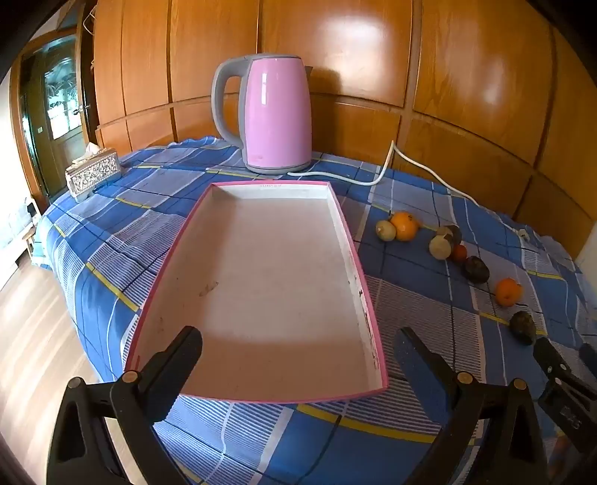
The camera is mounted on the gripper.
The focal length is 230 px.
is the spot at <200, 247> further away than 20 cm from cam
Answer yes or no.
Yes
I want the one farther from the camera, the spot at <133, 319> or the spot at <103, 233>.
The spot at <103, 233>
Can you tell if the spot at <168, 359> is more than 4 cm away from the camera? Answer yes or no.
Yes
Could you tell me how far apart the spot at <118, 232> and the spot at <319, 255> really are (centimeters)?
32.3 cm
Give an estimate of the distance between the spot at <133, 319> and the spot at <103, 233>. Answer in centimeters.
22.1 cm
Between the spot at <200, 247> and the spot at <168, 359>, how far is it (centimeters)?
20.5 cm
